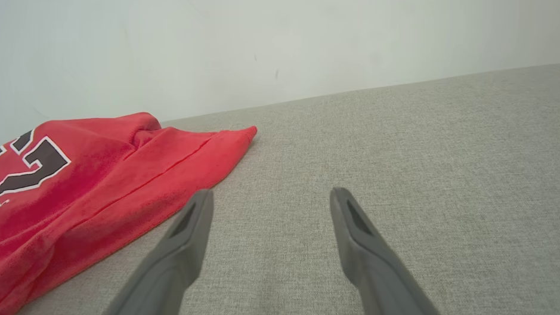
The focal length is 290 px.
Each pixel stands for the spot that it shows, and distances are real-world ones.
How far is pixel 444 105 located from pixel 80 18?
2.190 feet

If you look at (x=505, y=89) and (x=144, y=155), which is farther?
(x=505, y=89)

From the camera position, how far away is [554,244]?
153 millimetres

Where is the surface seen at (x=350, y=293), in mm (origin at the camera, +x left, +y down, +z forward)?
(-40, 76, 155)

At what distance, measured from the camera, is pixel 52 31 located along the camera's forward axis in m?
0.61

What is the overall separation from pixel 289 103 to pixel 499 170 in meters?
0.28

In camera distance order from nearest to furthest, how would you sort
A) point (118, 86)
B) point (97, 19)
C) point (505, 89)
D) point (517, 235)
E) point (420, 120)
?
point (517, 235), point (420, 120), point (505, 89), point (97, 19), point (118, 86)

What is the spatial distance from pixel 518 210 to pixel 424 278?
0.08 meters

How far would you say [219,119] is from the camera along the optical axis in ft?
1.38

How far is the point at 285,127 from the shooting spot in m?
0.34

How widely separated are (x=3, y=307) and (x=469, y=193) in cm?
33.1

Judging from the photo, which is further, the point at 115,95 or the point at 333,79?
the point at 115,95

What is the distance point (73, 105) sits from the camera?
0.69 meters

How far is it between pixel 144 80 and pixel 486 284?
2.196 ft

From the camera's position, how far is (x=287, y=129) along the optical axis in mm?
334

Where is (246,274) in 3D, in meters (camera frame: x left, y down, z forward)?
(0.021, 0.075, 0.180)

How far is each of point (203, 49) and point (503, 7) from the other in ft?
1.71

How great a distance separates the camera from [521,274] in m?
0.14

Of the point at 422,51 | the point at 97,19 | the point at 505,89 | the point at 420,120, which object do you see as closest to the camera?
the point at 420,120

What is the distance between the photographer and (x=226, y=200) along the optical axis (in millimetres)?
243

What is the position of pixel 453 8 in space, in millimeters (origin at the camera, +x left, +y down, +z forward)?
(-285, -245, 492)

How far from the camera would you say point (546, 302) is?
130 millimetres

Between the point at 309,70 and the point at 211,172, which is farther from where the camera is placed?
the point at 309,70
